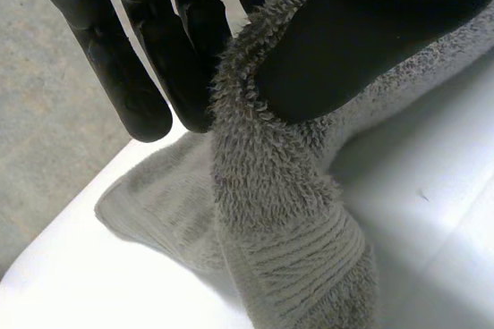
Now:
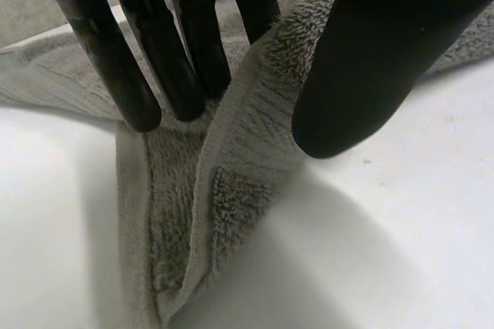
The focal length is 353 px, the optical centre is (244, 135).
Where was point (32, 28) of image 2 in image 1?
[117, 144]
